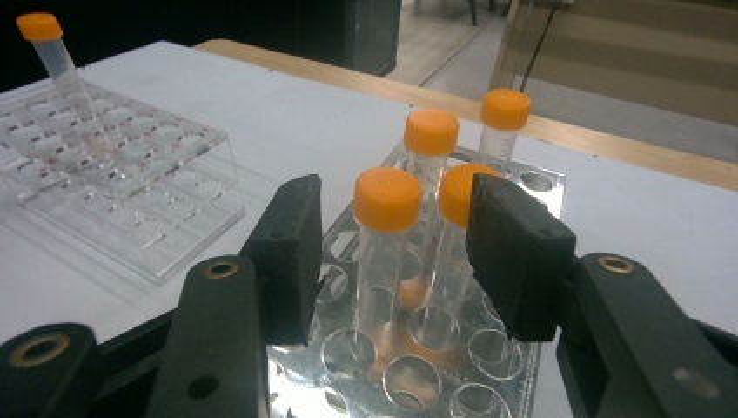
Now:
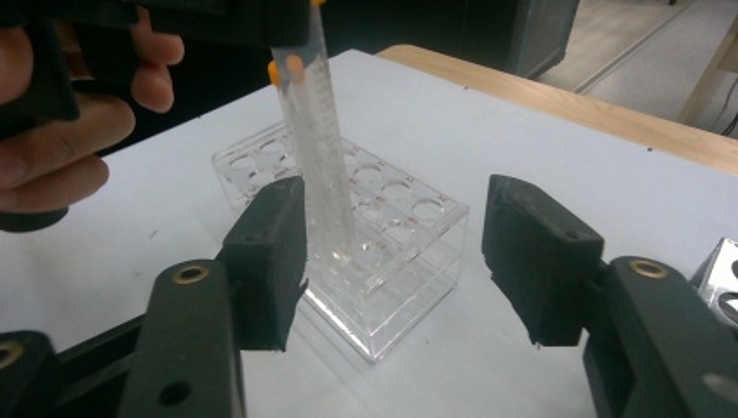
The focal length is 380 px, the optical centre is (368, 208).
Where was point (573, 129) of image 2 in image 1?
[356, 96]
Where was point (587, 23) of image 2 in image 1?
[413, 38]
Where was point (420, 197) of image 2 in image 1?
[186, 130]
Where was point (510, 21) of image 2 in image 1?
[341, 31]
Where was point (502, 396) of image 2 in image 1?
hidden
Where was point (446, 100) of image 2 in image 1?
[252, 80]
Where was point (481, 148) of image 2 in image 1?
[279, 114]
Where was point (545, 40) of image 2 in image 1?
[376, 50]
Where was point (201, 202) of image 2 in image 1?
out of view
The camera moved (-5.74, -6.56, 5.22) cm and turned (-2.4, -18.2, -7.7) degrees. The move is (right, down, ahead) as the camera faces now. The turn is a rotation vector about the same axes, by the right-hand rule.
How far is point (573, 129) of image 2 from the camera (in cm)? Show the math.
Match in image 1: (356, 96)
Lens distortion: small
Without the rotation = (356, 96) rotated by (2.4, 18.2, 7.7) degrees = (498, 80)
Disparity in x = 498 - 573 = -75 px
Pixels from centre = 498 - 368 = 130 px
Depth = (focal length · move right - pixels from centre · move ahead) / disparity = (380 · (-5.74) - 130 · 5.22) / (-75) = (-2181.2 - 678.6) / (-75) = -2859.8 / (-75) = 38.1 cm
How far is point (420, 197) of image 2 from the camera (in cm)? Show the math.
Match in image 1: (186, 130)
Lens distortion: small
Without the rotation = (186, 130) rotated by (2.4, 18.2, 7.7) degrees = (329, 107)
Disparity in x = 329 - 420 = -91 px
Pixels from centre = 329 - 368 = -39 px
Depth = (focal length · move right - pixels from centre · move ahead) / disparity = (380 · (-5.74) - (-39) · 5.22) / (-91) = (-2181.2 - (-203.58)) / (-91) = -1977.62 / (-91) = 21.7 cm
